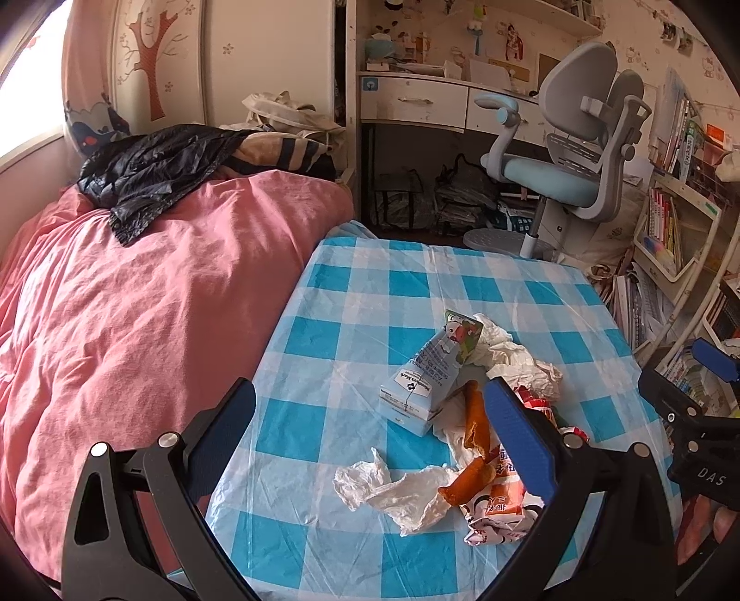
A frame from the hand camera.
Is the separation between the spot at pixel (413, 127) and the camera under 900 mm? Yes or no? No.
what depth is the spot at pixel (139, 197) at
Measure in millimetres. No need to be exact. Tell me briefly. 421 mm from the camera.
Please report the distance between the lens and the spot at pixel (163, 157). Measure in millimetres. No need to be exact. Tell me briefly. 540 mm from the camera.
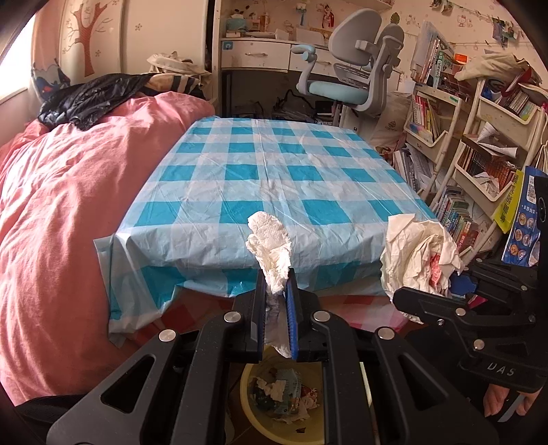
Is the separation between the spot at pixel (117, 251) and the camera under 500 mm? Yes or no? Yes.
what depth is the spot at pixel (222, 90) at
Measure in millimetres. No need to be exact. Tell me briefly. 1150 mm from the camera.
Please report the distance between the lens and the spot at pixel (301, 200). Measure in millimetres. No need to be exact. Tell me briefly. 291 mm from the camera.
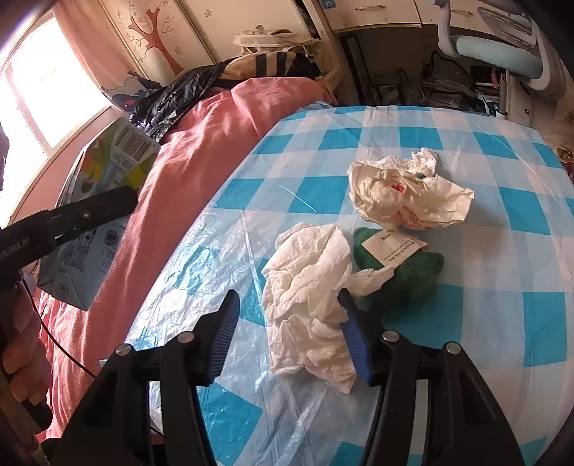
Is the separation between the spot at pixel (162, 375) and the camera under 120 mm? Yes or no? Yes.
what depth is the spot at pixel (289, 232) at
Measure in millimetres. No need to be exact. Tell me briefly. 193 mm from the camera.
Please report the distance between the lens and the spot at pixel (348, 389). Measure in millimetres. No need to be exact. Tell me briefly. 102 mm from the camera.
